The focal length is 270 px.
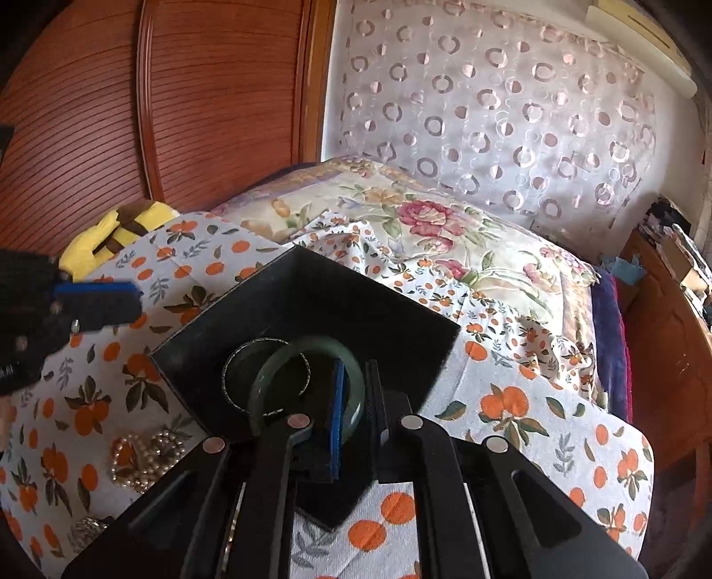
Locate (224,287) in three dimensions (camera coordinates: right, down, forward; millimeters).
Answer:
(-122, -12, 236)

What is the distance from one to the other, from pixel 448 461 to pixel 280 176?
1185 mm

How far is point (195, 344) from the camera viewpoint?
0.465 ft

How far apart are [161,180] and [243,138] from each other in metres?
0.371

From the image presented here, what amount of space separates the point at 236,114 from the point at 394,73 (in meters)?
1.331

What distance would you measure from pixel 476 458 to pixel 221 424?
0.141 meters

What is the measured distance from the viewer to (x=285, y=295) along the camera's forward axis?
0.201 meters

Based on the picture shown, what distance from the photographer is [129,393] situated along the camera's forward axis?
5.80 inches

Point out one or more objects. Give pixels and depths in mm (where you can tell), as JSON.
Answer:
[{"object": "wooden headboard", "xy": [134, 112]}, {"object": "yellow plush toy", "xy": [120, 227]}, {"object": "thin silver bangle", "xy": [232, 365]}, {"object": "green jade bangle", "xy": [282, 358]}, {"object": "black open box", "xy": [312, 303], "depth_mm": 207}]

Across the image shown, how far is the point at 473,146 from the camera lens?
1.513 metres

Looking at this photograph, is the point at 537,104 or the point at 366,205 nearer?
the point at 366,205

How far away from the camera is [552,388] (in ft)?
0.599

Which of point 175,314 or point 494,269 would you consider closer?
point 175,314

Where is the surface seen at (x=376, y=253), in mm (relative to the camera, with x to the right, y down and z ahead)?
(54, -117, 675)

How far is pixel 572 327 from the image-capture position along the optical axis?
2.089 feet

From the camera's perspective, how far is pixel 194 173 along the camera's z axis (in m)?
0.748

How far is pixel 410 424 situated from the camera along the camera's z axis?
77 mm

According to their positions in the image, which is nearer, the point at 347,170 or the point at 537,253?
the point at 537,253
